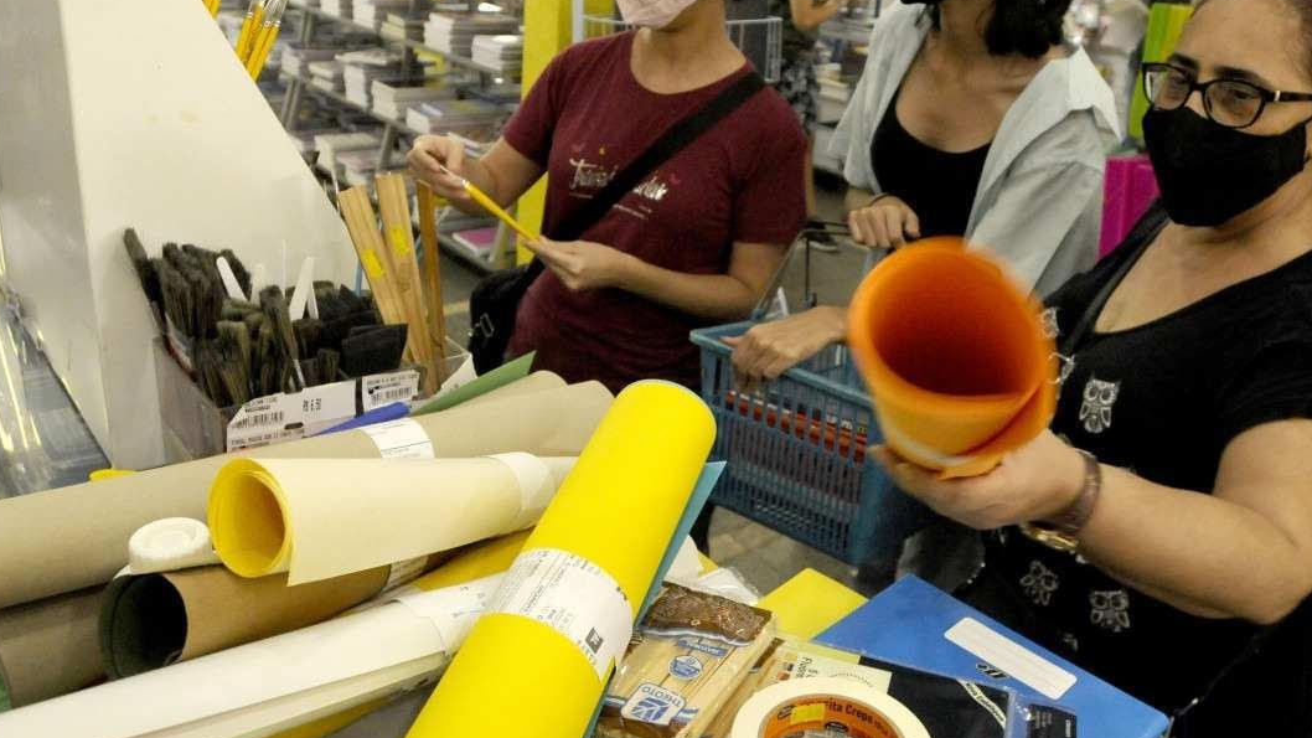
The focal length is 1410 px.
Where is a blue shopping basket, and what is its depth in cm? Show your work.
Pixel: (805, 454)
Edges: (698, 331), (894, 555)
Size in the image = √((894 - 698)² + (555 - 331)²) = 298 px
Real size ≈ 32.5 cm
Depth = focal length · real size / size in the image = 1410 · 32.5 / 298 = 153.8 cm
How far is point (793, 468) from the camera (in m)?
1.555
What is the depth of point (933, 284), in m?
0.924
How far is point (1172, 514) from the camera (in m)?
1.102
